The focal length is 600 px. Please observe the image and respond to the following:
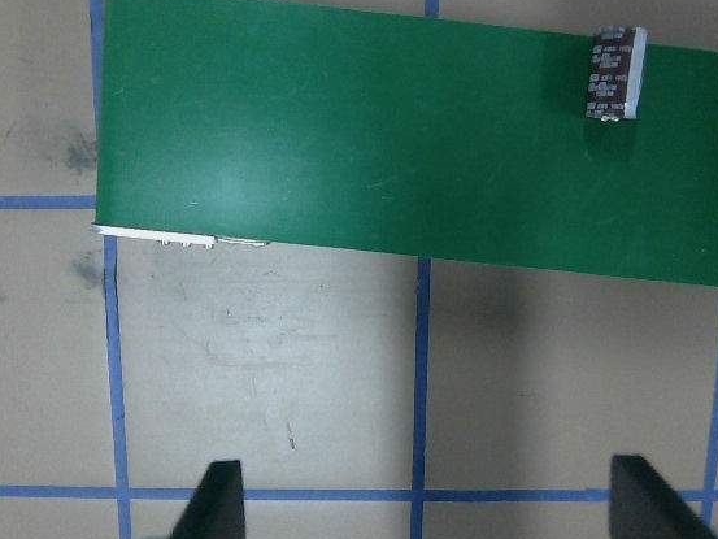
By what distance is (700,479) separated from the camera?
19.36 inches

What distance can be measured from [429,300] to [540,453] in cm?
15.8

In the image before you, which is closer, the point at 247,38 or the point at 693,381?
the point at 247,38

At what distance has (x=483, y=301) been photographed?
46.8cm

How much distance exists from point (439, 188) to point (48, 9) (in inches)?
12.33

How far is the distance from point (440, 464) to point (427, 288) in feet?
0.480

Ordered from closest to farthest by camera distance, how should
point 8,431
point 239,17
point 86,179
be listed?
point 239,17 < point 86,179 < point 8,431

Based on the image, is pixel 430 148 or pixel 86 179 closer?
pixel 430 148

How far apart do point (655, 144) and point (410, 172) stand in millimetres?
160

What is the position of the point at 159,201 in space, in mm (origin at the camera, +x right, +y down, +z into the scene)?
(-128, -43, 386)

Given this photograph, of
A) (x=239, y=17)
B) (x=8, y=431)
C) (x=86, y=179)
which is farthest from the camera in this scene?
(x=8, y=431)

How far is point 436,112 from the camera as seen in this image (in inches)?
14.90

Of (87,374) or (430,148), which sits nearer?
(430,148)

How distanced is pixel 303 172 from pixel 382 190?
0.052 metres

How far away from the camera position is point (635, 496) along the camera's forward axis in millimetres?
131

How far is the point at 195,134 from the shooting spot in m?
0.381

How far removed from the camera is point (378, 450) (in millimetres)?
491

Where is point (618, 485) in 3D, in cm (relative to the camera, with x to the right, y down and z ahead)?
(6.1, 5.0, 14.0)

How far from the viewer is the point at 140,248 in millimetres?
465

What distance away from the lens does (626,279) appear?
0.463 meters

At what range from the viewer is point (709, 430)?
0.484 m

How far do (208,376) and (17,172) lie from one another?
0.211 meters

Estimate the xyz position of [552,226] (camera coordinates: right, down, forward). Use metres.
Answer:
(0.126, -0.028, 0.388)
